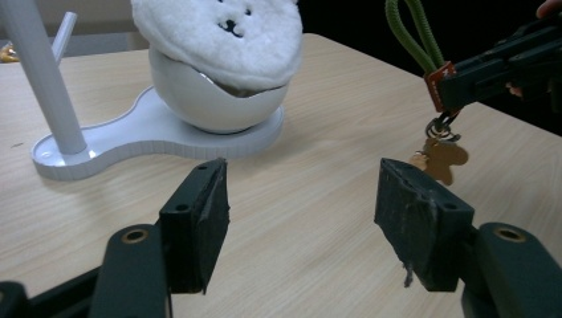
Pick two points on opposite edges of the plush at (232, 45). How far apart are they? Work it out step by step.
Actual size: about 12.8 cm
Edges: (151, 45), (300, 45)
Size in the image = 300 - 151 = 149 px
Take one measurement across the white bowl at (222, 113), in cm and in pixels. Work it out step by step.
Actual size: about 11.0 cm
Edges: (152, 81), (271, 115)
Size in the image = sqrt((271 - 152)^2 + (115 - 81)^2) = 124 px
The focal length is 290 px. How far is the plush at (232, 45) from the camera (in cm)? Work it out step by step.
Depth = focal length * actual size / size in the image = 290 * 12.8 / 149 = 24.9 cm
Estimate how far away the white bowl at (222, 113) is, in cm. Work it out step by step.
Depth = focal length * actual size / size in the image = 290 * 11.0 / 124 = 25.7 cm
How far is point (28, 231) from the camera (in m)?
0.192
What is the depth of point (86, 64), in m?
0.399
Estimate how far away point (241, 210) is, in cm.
23.3
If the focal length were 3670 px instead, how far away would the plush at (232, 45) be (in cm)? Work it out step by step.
Depth = focal length * actual size / size in the image = 3670 * 12.8 / 149 = 315.3 cm
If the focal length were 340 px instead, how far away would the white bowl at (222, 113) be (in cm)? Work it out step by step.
Depth = focal length * actual size / size in the image = 340 * 11.0 / 124 = 30.2 cm
